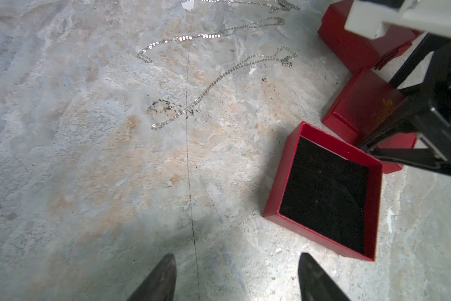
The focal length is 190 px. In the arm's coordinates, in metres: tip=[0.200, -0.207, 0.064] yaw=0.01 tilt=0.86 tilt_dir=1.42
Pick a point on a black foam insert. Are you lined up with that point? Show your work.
Black foam insert: pixel (324, 198)
Going straight down, the gripper lands at: (223, 250)
Error right in the image ≈ 0.091 m
Error up in the image ≈ 0.039 m
Image right, in the arm's axes = (cos(yaw), sin(yaw)) = (cos(0.01), sin(0.01)) = (1.000, 0.010)
Image up, in the arm's axes = (-sin(yaw), cos(yaw)) = (-0.010, 1.000)
Move = error right * image right + error up * image up = 0.091 * (1.000, 0.010) + 0.039 * (-0.010, 1.000) = (0.091, 0.040) m
Goal = tip + move = (0.200, -0.207) + (0.091, 0.040) = (0.291, -0.167) m
Distance to move = sqrt(0.091^2 + 0.040^2) = 0.099 m
Lined up (within 0.02 m)? 0.099 >= 0.02, so no
